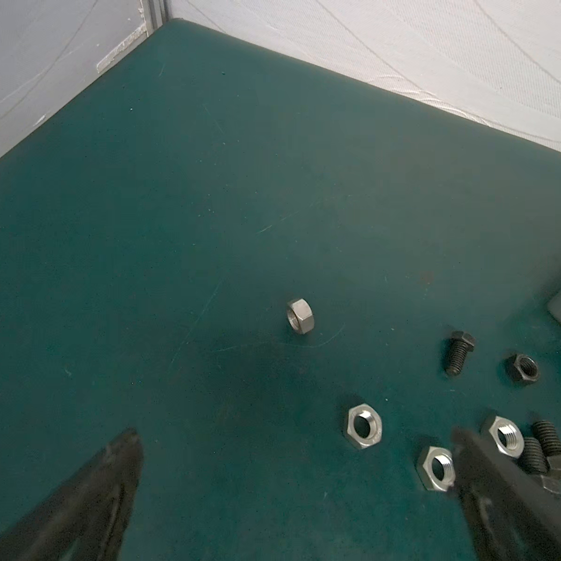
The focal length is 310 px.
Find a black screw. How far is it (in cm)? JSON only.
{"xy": [461, 340], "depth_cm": 25.3}
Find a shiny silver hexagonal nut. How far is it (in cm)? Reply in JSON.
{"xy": [433, 454], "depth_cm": 21.0}
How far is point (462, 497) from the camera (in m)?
0.091
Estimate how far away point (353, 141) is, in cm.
38.9
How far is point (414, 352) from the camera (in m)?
0.255
